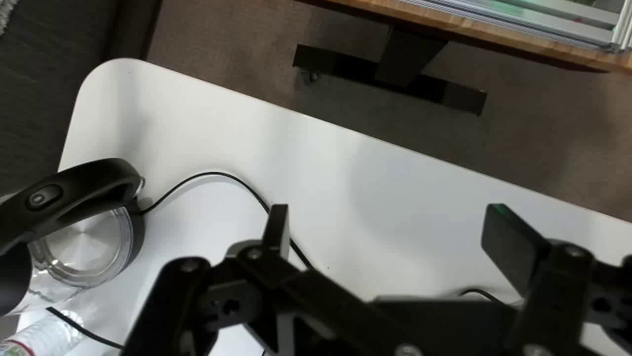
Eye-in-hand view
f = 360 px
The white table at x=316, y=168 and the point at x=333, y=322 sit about 18.1in from each other.
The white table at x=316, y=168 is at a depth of 21.2in.
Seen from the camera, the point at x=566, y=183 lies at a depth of 49.3in.
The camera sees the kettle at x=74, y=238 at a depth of 20.3in.
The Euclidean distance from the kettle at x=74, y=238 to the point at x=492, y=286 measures 23.7in.
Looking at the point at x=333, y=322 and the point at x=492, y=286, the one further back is the point at x=492, y=286.
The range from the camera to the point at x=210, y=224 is 21.9in.
